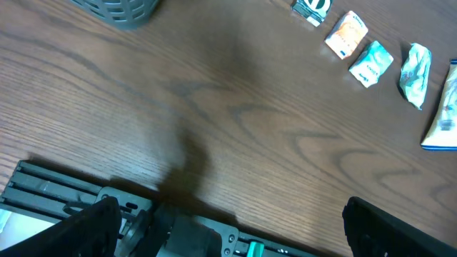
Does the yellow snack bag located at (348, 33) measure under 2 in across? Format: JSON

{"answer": false}

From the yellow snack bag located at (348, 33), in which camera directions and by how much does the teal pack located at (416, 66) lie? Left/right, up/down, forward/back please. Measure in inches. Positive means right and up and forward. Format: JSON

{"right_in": 6.3, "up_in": -2.0, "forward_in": 1.6}

